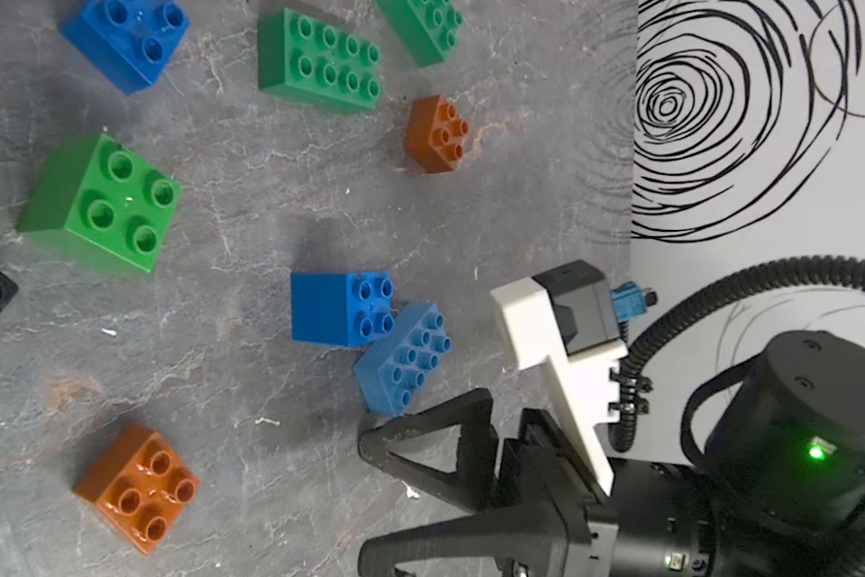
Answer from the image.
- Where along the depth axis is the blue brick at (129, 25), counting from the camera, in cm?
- It's 21.4 cm away.
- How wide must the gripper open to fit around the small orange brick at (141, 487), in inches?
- Roughly 1.4 in.
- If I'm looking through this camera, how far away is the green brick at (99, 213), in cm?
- 18.8 cm.
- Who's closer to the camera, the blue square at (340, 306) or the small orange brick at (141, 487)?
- The nearer one is the small orange brick.
